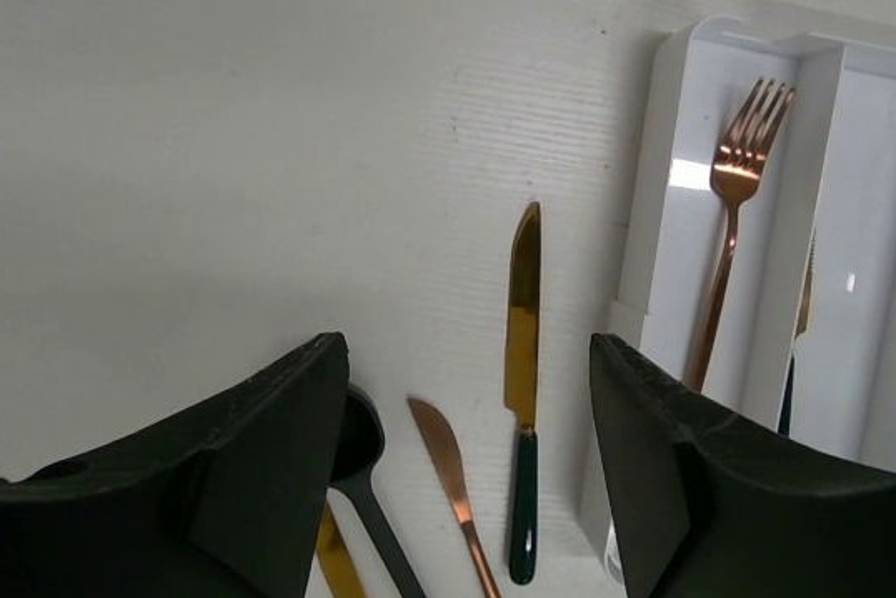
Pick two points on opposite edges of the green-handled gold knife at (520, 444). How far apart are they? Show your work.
Real size: about 19.1 cm
Edge pixels: (519, 583), (524, 215)
Size in pixels = sqrt((524 - 519)^2 + (583 - 215)^2) = 368 px
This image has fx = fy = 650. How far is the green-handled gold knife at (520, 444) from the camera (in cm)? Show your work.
Distance = focal length * real size / size in pixels = 650 * 19.1 / 368 = 33.7 cm
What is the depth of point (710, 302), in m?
0.34
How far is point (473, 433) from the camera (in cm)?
33.2
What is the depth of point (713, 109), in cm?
32.7
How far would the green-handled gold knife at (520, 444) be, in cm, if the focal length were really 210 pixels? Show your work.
Distance = focal length * real size / size in pixels = 210 * 19.1 / 368 = 10.9 cm
